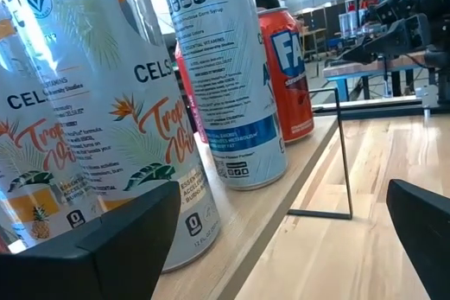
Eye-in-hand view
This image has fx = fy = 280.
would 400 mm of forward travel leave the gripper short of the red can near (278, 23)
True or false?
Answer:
False
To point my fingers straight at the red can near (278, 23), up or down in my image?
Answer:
Up
